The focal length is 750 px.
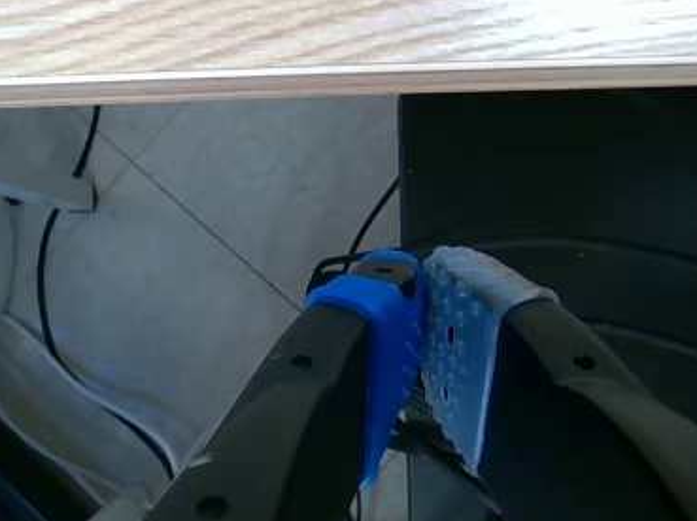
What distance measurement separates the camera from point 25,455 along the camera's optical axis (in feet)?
2.777

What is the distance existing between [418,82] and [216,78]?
3.8cm

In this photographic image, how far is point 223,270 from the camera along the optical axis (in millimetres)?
870

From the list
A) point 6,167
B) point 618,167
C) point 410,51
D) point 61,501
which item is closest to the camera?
point 410,51

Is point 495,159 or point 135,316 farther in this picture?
point 135,316

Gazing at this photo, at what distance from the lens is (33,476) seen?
0.826m

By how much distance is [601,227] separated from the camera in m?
0.363

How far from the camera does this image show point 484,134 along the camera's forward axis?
14.37 inches

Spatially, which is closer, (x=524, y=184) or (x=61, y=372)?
(x=524, y=184)

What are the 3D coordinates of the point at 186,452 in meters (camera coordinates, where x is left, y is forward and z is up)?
(0.189, 0.870, -0.223)

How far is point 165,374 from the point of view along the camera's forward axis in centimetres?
87.2

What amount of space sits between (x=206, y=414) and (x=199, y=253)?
0.615 ft

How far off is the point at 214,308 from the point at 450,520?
0.554 m

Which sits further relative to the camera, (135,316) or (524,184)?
(135,316)

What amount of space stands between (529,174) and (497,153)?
0.74 inches

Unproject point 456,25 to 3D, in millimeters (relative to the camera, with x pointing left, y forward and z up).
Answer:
(-20, 136, 43)

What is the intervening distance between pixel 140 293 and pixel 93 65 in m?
0.765

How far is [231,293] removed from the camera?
87.0cm

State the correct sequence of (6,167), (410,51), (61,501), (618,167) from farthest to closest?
(61,501)
(6,167)
(618,167)
(410,51)

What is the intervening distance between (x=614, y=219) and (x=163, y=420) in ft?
2.130

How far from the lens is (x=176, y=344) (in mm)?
872

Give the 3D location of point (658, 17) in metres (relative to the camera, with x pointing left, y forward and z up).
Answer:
(-0.057, 0.135, 0.045)

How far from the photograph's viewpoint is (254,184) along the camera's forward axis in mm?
870
